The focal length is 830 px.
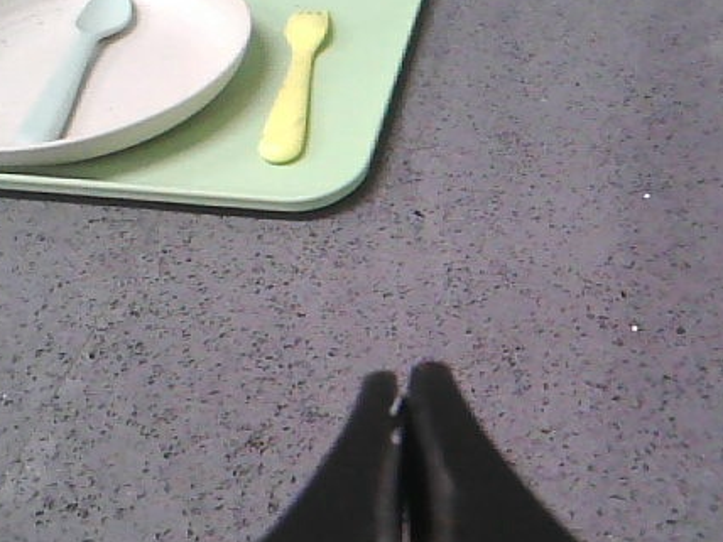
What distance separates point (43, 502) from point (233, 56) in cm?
23.9

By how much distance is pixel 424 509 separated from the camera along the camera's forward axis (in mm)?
87

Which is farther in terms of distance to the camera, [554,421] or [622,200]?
[622,200]

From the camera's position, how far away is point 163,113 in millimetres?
405

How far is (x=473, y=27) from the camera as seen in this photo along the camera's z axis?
1.631 ft

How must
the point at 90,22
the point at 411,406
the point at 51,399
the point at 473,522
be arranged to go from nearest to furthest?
1. the point at 473,522
2. the point at 411,406
3. the point at 51,399
4. the point at 90,22

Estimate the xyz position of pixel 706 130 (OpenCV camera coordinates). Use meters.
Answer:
(0.174, -0.070, 0.409)

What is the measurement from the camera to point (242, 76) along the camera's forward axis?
1.557 ft

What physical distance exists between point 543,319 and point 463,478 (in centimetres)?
25.6

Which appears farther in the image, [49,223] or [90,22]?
[90,22]

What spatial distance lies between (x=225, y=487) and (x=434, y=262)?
12.8cm

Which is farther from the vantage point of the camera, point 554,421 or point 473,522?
point 554,421

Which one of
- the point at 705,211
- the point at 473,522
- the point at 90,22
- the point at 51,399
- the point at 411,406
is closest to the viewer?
the point at 473,522

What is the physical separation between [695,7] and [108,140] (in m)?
0.353

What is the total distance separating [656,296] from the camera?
0.336 metres

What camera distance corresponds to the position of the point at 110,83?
46.9 centimetres

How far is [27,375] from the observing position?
33.7 cm

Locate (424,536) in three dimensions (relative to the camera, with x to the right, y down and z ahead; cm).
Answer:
(0.7, 2.7, 8.7)

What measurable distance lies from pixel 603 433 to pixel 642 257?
91 mm

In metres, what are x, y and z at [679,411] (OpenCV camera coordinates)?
(0.114, 0.050, 0.299)

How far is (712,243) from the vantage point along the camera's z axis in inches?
13.92

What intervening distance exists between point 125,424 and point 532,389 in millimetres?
150

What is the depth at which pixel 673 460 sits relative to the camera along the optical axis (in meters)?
0.286
